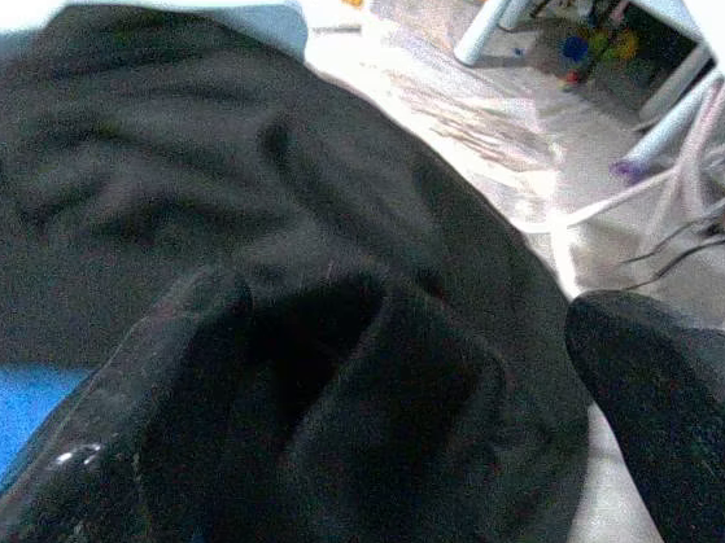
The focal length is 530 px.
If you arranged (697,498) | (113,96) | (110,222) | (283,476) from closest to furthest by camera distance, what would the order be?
1. (697,498)
2. (283,476)
3. (110,222)
4. (113,96)

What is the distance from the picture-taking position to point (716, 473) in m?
0.062

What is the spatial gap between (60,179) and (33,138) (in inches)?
1.32

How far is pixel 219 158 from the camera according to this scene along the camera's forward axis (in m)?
0.175

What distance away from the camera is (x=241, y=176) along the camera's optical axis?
0.560ft

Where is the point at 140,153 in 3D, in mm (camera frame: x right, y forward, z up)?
(-72, 177, 38)

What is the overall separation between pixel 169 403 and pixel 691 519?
68 mm

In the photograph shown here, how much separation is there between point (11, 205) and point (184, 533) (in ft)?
0.441

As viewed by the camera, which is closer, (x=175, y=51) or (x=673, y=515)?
(x=673, y=515)

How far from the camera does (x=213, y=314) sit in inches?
3.09

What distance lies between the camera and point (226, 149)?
0.582 feet

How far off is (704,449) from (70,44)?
283mm

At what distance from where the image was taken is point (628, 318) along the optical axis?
8.3 centimetres

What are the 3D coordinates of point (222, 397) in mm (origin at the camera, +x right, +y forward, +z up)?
(-22, 84, -20)

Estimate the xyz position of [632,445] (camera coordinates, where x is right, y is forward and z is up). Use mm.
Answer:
(43, 82, -28)

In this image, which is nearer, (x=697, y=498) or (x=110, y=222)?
(x=697, y=498)

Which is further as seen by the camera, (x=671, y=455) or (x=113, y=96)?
(x=113, y=96)

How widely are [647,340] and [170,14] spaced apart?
0.285 meters

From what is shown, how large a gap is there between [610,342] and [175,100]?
0.189 meters

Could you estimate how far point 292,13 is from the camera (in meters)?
0.377

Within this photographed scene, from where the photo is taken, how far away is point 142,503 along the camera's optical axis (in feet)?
0.201

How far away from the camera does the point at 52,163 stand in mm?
176

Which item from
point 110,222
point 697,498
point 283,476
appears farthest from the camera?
point 110,222
